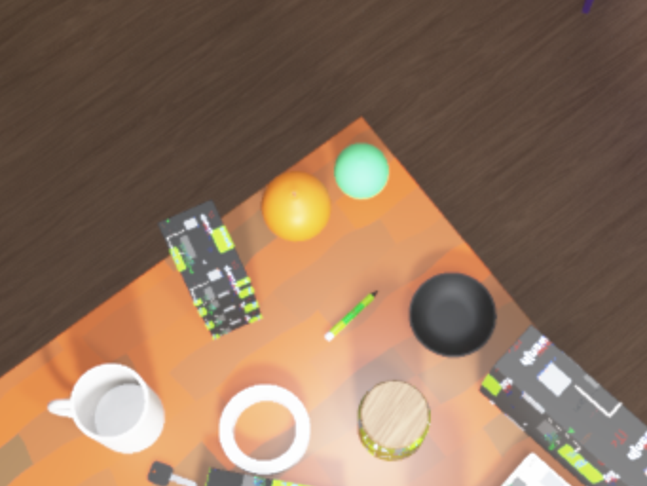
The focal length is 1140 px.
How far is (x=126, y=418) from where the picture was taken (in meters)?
1.334

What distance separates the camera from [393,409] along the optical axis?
48.27 inches

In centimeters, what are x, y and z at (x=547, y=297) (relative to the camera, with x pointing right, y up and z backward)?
(44.1, -10.6, -221.7)

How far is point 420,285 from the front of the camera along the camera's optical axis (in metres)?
1.351

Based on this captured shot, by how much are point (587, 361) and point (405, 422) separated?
1046mm

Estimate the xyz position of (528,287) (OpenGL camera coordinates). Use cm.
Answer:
(40.4, -8.7, -222.4)

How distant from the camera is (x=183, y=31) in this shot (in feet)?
7.896

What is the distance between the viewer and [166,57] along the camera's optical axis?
239.0 cm

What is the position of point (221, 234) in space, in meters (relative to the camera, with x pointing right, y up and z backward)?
(-0.109, 0.008, -1.230)

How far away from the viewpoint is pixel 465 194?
228.6 centimetres

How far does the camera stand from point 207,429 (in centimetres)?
133.1

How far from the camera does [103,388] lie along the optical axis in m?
1.321

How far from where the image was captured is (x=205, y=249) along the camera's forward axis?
1226 mm
